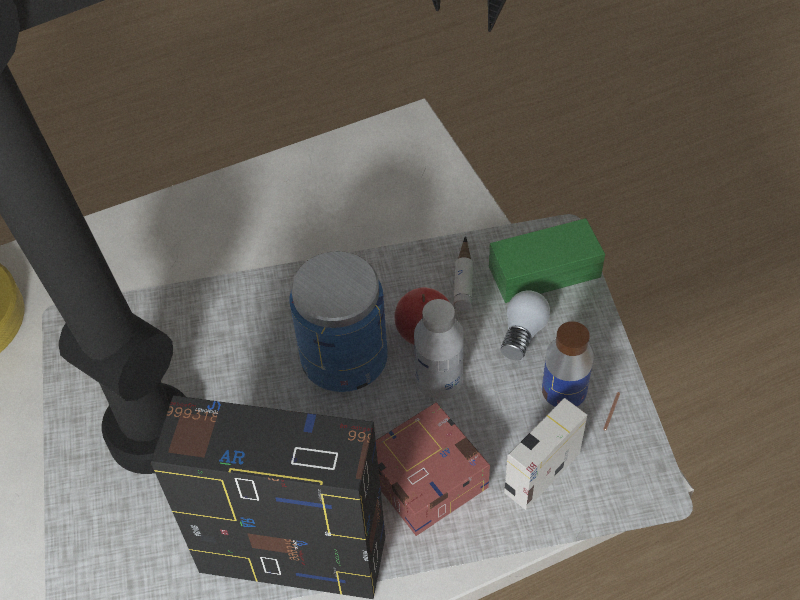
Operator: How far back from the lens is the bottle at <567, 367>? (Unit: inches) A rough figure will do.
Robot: 41 inches
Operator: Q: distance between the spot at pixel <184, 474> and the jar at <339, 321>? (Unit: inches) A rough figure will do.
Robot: 9 inches
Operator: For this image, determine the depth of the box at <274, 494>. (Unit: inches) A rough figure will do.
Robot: 34 inches
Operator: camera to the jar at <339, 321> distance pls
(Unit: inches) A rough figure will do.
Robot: 41 inches
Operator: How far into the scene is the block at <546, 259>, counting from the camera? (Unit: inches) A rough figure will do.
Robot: 46 inches
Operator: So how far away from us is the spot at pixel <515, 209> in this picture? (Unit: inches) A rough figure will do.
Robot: 82 inches
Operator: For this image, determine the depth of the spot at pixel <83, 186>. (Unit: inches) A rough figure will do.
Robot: 85 inches
